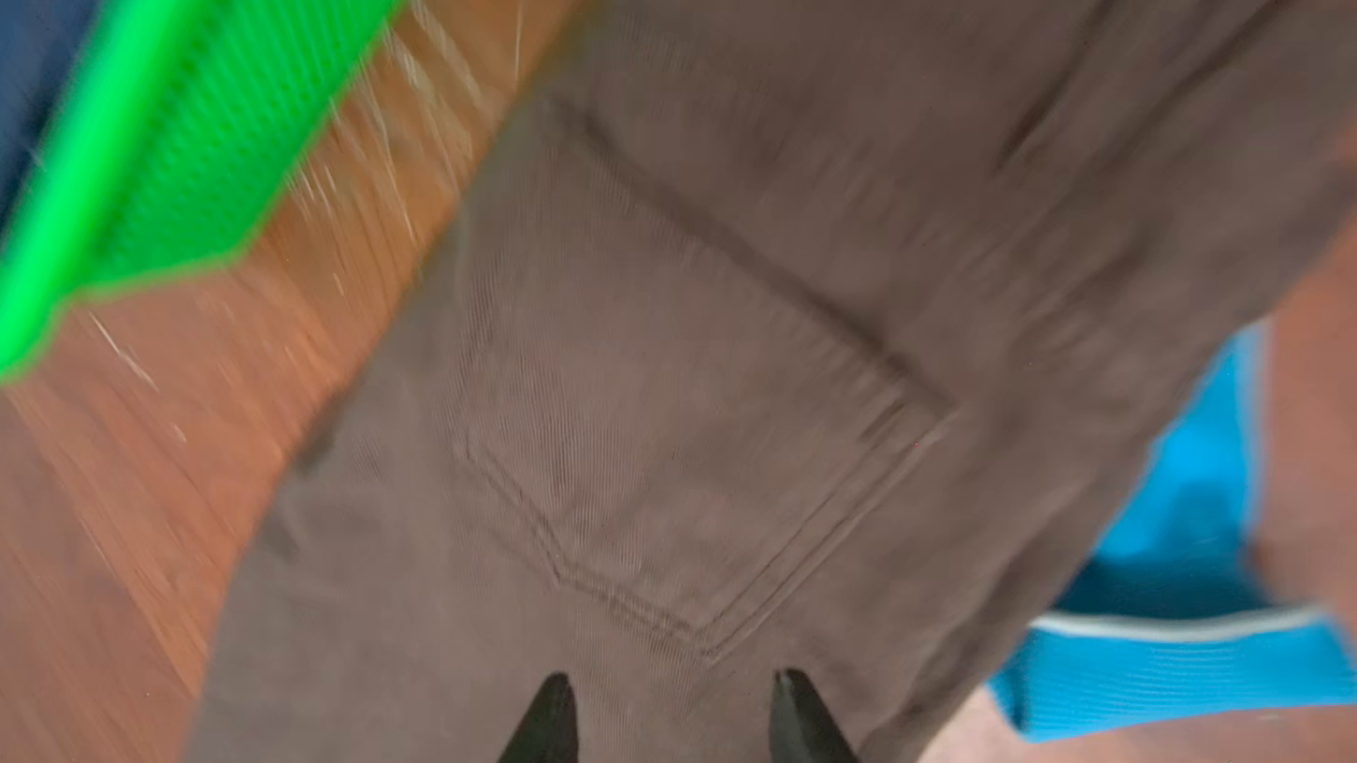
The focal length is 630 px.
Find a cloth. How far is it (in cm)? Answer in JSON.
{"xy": [912, 173], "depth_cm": 16.6}
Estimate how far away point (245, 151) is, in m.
0.228
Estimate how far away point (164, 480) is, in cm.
31.5
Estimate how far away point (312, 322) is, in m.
0.265
